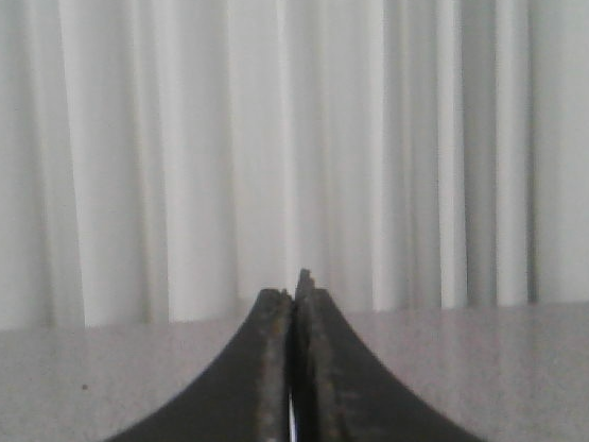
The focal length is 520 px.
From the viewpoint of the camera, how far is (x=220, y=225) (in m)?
0.781

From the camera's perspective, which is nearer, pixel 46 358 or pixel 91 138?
pixel 46 358

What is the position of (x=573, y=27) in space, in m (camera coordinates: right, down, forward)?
(0.399, -0.277, 0.742)

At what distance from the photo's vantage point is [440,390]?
0.526 metres

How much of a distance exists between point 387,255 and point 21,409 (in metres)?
0.501

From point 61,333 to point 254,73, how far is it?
1.573 ft

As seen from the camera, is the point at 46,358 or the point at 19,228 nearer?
the point at 46,358

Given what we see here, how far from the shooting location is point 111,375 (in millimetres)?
614

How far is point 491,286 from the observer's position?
2.658 feet

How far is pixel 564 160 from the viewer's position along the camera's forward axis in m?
0.780

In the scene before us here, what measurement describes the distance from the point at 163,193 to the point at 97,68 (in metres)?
0.199

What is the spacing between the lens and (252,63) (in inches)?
29.62

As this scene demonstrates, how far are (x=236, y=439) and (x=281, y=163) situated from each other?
71.4 centimetres

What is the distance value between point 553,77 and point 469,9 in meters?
0.160

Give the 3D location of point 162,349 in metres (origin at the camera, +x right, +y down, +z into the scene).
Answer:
(-0.173, 0.168, 0.691)

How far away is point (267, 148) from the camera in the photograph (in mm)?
767

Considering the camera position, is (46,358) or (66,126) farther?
(66,126)

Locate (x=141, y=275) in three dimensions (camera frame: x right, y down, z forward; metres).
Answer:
(-0.234, 0.083, 0.801)

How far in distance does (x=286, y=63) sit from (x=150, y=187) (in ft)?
0.895

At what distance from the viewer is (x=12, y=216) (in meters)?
0.778

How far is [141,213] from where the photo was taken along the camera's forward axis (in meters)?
0.791
